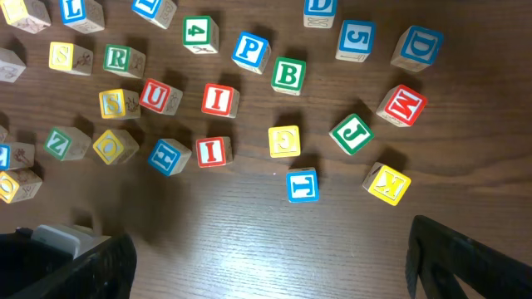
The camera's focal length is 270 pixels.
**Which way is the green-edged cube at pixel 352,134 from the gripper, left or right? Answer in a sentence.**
Aligning the TCP with the green-edged cube at pixel 352,134 requires a shift to the right.

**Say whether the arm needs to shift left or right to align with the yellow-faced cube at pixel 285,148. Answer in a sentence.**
The side of the gripper that the yellow-faced cube at pixel 285,148 is on is the right.

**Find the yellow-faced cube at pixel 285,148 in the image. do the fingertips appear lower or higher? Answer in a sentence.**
The fingertips are lower in the image.

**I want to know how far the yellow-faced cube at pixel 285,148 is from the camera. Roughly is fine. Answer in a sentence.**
The camera is separated from the yellow-faced cube at pixel 285,148 by 27 cm.

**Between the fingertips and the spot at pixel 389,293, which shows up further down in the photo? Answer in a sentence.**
In the photo, the spot at pixel 389,293 appears further down.

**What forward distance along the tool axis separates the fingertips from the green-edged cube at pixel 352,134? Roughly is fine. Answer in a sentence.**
Along the tool axis, the green-edged cube at pixel 352,134 sits beyond the tool tip by 17 cm.

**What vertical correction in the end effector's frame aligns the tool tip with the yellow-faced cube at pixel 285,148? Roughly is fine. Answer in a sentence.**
The up/down offset of the yellow-faced cube at pixel 285,148 from the tool axis, in the tool frame, is 4 cm down.

